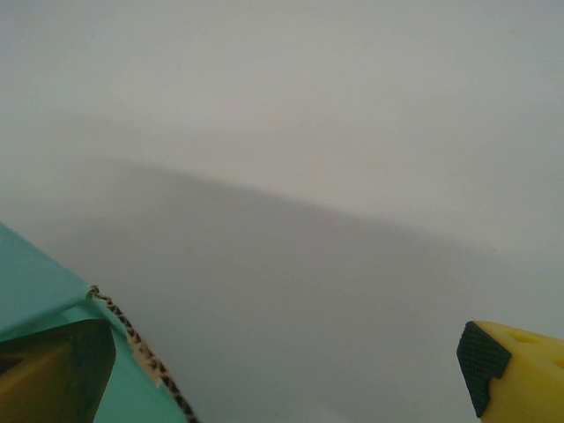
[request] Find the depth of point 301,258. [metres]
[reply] Approximately 0.234 metres
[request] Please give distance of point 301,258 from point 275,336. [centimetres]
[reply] Approximately 5.3 centimetres
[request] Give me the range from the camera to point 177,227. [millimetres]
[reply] Approximately 263 millimetres
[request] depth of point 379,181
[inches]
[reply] Approximately 10.1 inches
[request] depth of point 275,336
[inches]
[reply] Approximately 8.3 inches
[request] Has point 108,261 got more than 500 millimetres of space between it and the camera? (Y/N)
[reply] N
